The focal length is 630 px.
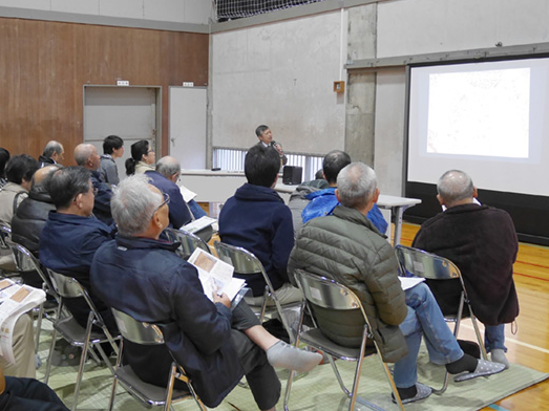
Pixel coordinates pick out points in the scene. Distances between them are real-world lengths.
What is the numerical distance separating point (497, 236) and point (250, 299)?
4.66ft

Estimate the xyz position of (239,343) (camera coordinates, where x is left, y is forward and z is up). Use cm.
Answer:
(15, 274, -60)

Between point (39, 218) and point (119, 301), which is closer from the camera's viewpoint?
point (119, 301)

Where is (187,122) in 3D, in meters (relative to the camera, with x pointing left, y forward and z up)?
(1.75, 12.63, 1.68)

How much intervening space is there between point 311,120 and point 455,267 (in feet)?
24.3

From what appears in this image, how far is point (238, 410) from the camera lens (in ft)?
10.8

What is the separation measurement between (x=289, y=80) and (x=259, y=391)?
341 inches

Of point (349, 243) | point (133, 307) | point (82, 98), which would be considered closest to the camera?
point (133, 307)

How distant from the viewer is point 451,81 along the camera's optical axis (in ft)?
27.3

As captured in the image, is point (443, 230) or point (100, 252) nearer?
point (100, 252)

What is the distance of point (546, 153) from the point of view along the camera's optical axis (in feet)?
24.1

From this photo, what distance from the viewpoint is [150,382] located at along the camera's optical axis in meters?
2.59

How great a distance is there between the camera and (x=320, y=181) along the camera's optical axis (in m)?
4.69

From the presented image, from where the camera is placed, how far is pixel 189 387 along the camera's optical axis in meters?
2.52

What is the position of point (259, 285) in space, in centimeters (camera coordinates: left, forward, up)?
(8, 362, -46)

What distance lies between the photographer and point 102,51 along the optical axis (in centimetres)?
1151

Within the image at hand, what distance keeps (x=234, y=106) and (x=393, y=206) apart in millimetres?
6828

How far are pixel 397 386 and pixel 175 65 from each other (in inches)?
396

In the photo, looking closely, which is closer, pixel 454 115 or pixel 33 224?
pixel 33 224

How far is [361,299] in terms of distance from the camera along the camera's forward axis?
2874 mm

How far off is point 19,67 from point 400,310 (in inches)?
382

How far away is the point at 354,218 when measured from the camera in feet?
9.72

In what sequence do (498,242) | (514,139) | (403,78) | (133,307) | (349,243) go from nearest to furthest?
(133,307) < (349,243) < (498,242) < (514,139) < (403,78)
